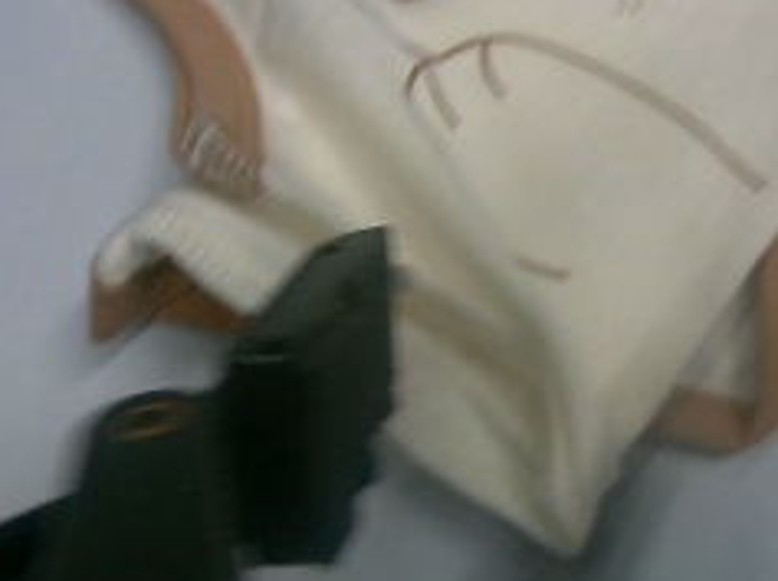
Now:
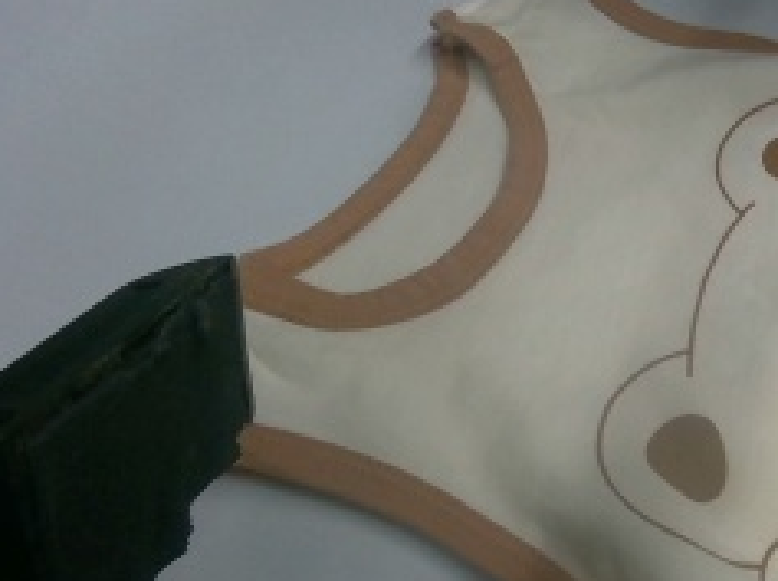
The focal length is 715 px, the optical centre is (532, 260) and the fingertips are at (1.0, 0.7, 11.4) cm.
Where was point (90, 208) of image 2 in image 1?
out of view
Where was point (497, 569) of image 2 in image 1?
out of view
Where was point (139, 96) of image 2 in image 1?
out of view
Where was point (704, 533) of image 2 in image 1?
[386, 15]
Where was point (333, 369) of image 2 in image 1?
out of view
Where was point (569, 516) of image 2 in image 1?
out of view
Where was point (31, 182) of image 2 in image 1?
out of view
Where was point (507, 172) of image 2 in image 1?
out of view
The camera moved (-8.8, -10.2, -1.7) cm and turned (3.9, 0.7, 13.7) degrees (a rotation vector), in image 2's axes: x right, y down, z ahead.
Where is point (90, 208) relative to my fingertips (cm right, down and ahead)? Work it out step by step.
In image 1: out of view, so can't triangulate
Estimated depth: about 22.3 cm
Right of the camera = (x - centre x) * depth / focal length = (90 - 532) * 22.3 / 715 = -13.8 cm
Down from the camera = (y - centre y) * depth / focal length = (208 - 260) * 22.3 / 715 = -1.6 cm
Offset = (right, down, depth) - fingertips = (-13.8, -1.6, 22.3) - (1.0, 0.7, 11.4) = (-14.8, -2.3, 10.9) cm
Between the fingers? no
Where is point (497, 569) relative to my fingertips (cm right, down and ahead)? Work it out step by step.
In image 1: out of view, so can't triangulate
Estimated depth: about 17.1 cm
Right of the camera = (x - centre x) * depth / focal length = (497 - 532) * 17.1 / 715 = -0.8 cm
Down from the camera = (y - centre y) * depth / focal length = (569 - 260) * 17.1 / 715 = 7.4 cm
Offset = (right, down, depth) - fingertips = (-0.8, 7.4, 17.1) - (1.0, 0.7, 11.4) = (-1.8, 6.7, 5.7) cm
Between the fingers? no
